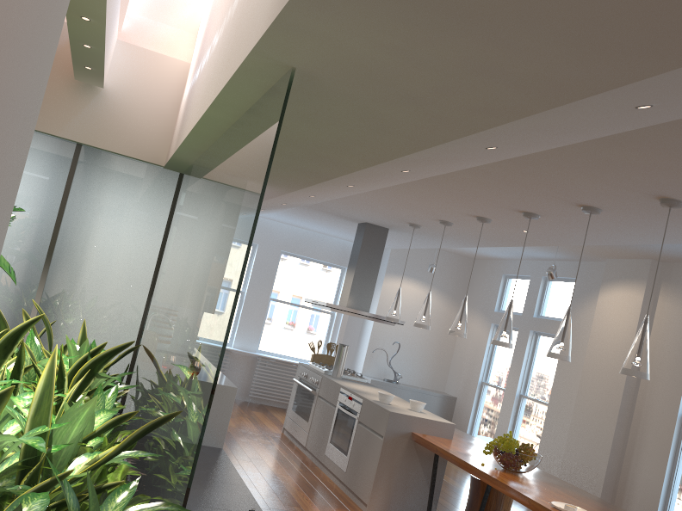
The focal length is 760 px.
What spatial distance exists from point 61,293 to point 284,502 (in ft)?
7.52

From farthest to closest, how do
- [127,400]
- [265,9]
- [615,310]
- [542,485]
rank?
1. [615,310]
2. [127,400]
3. [542,485]
4. [265,9]

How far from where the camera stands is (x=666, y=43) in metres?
1.71

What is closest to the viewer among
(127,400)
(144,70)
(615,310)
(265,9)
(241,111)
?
(265,9)

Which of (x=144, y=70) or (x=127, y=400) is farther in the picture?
(x=144, y=70)

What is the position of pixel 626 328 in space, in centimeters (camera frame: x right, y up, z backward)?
(280, -71, -740)

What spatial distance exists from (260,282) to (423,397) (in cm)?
275

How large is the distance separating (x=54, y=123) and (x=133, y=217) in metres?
0.87

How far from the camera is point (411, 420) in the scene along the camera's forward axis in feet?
20.0

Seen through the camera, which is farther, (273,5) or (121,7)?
(121,7)

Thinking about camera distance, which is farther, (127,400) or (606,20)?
(127,400)

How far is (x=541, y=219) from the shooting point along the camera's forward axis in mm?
5659

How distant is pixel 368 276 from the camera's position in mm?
8335

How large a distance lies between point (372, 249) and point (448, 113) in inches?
225

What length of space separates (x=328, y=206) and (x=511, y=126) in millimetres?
5138

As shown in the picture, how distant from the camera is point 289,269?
431 inches

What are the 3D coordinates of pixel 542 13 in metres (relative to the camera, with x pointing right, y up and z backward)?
(0.46, 0.55, -1.72)

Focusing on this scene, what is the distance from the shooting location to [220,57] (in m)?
3.53

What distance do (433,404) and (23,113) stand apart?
9259mm

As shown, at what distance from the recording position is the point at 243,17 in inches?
119

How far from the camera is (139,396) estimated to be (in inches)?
185

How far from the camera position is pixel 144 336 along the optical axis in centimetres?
550

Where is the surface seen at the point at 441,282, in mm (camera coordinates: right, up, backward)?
(1441, -390, -10914)
